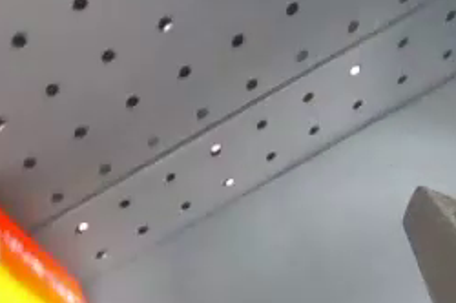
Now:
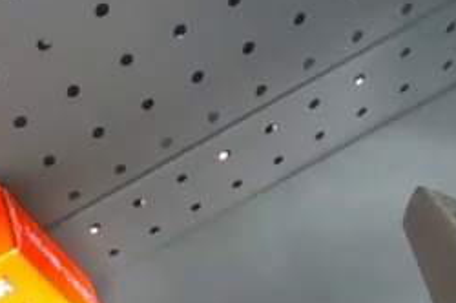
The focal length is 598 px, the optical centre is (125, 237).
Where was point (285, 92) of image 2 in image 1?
[277, 86]
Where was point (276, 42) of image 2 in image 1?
[267, 34]
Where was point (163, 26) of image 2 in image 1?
[146, 19]
